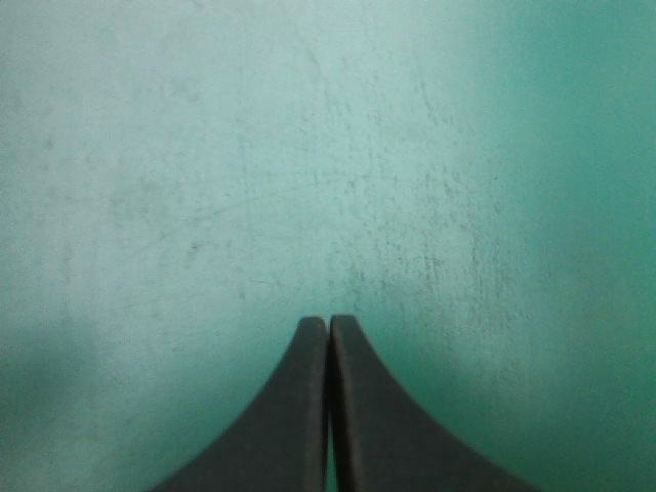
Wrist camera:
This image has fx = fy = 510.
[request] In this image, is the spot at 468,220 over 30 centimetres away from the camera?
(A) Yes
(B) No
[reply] A
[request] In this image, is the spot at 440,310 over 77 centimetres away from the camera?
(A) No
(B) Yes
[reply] A
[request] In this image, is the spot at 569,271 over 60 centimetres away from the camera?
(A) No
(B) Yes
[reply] A
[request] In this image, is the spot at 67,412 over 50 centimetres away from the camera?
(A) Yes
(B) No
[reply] B
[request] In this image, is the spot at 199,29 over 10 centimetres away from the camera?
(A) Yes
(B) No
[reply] A
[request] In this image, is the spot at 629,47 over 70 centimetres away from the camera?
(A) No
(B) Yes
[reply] A
